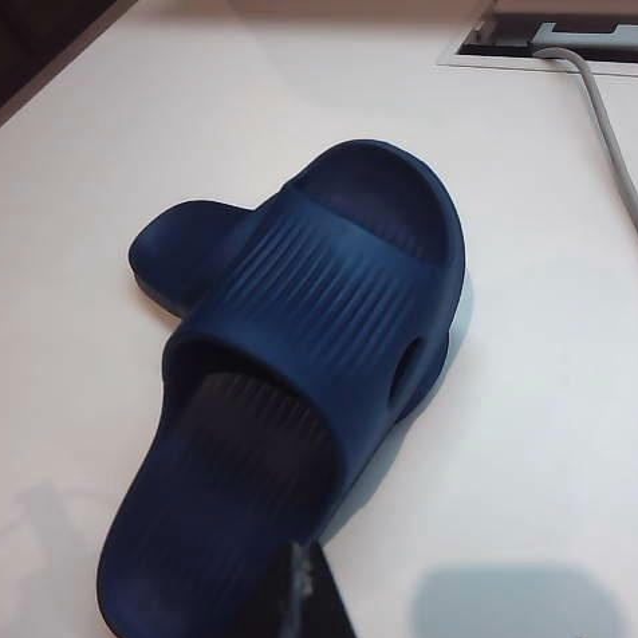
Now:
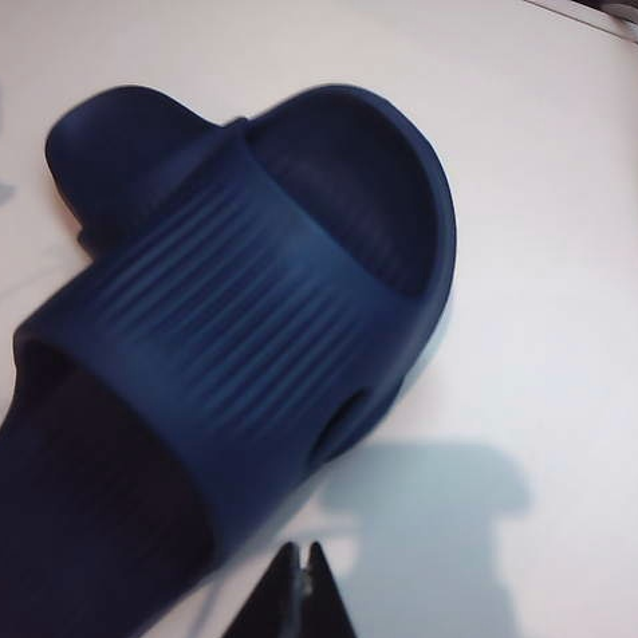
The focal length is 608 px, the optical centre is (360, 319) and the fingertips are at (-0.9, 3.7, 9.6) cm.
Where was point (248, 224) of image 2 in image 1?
[312, 235]
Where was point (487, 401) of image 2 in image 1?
[517, 354]
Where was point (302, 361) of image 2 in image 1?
[370, 318]
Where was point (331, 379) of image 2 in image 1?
[393, 331]
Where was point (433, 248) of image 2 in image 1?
[444, 228]
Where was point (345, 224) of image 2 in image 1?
[377, 228]
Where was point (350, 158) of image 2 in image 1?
[369, 184]
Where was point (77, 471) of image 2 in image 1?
[220, 454]
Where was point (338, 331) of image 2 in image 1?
[391, 294]
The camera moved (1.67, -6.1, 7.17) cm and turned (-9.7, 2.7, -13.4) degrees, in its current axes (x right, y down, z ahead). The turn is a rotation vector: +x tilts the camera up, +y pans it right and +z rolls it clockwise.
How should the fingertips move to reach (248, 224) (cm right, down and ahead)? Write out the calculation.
Match in image 1: (312, 235)
Lens distortion: small
Corrected for the turn = (312, 235) rotated by (9.7, -2.7, 13.4) degrees = (315, 114)
Parallax in y = 114 - 224 = -110 px
Pixels from centre = 114 - 319 = -205 px
Depth = (focal length · move down - pixels from centre · move ahead) / parallax = (608 · (-6.1) - (-205) · 7.17) / (-110) = (-3708.8 - (-1469.85)) / (-110) = -2238.95 / (-110) = 20.4 cm
Right of the camera = (x - centre x) · depth / focal length = (248 - 360) · 20.4 / 608 = -3.8 cm
Down from the camera = (y - centre y) · depth / focal length = (224 - 319) · 20.4 / 608 = -3.2 cm
Offset = (right, down, depth) - fingertips = (-3.8, -3.2, 20.4) - (-0.9, 3.7, 9.6) = (-2.9, -6.9, 10.8) cm
If I closed now, would that point be between the fingertips? no
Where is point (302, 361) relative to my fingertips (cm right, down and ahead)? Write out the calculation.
Match in image 1: (370, 318)
Lens distortion: small
Corrected for the turn = (370, 318) rotated by (9.7, -2.7, 13.4) degrees = (354, 214)
Parallax in y = 214 - 361 = -147 px
Pixels from centre = 214 - 319 = -105 px
Depth = (focal length · move down - pixels from centre · move ahead) / parallax = (608 · (-6.1) - (-105) · 7.17) / (-147) = (-3708.8 - (-752.85)) / (-147) = -2955.95 / (-147) = 20.1 cm
Right of the camera = (x - centre x) · depth / focal length = (302 - 360) · 20.1 / 608 = -1.9 cm
Down from the camera = (y - centre y) · depth / focal length = (361 - 319) · 20.1 / 608 = 1.4 cm
Offset = (right, down, depth) - fingertips = (-1.9, 1.4, 20.1) - (-0.9, 3.7, 9.6) = (-1.0, -2.3, 10.5) cm
If I closed now, would that point be between the fingertips? no
